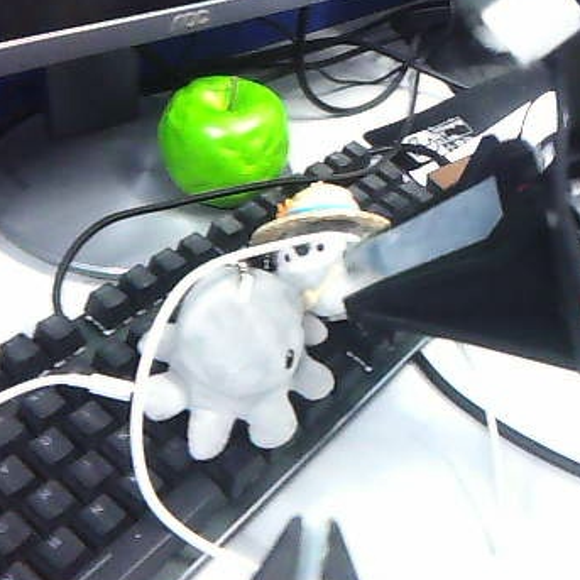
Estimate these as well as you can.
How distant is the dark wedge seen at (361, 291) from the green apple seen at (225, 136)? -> 210 mm
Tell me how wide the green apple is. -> 79 mm
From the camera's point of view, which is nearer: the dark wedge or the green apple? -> The dark wedge
